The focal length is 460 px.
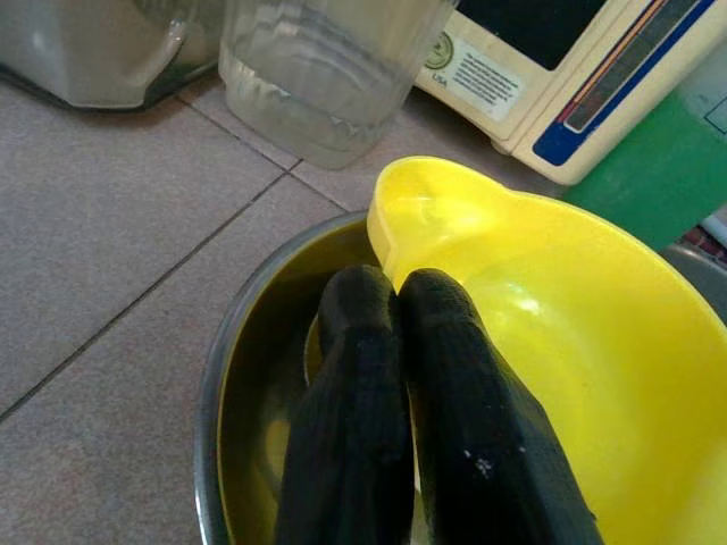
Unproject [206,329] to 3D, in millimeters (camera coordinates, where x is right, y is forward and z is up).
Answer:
(-53, 153, -19)

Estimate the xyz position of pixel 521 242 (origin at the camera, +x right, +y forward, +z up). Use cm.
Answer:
(5.9, 17.2, 1.1)

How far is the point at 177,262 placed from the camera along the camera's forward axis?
0.164m

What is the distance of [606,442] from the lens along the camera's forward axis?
6.07 inches

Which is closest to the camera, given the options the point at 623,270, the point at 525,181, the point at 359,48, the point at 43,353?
the point at 43,353

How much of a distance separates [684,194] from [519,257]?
4.04 inches

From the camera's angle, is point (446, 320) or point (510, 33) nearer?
point (446, 320)

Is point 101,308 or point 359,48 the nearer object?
point 101,308

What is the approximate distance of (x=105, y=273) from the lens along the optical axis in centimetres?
15.3

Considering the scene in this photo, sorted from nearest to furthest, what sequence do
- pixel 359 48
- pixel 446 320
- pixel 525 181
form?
pixel 446 320 → pixel 359 48 → pixel 525 181

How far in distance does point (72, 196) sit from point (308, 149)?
9.8 centimetres

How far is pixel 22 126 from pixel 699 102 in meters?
0.272

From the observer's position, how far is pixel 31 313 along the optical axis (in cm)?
13.8

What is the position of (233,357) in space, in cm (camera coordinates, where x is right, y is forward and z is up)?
(-3.9, 13.6, -2.5)

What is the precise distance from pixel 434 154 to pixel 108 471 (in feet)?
0.668

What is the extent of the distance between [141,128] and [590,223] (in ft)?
0.601

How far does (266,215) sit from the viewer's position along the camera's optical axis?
0.191 m

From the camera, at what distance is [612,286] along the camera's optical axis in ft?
0.541

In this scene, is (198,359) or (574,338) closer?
(198,359)

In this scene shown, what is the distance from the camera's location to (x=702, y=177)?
203 mm

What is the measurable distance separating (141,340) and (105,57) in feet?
0.332

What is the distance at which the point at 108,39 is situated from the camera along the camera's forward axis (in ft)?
0.516

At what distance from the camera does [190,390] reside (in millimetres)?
140
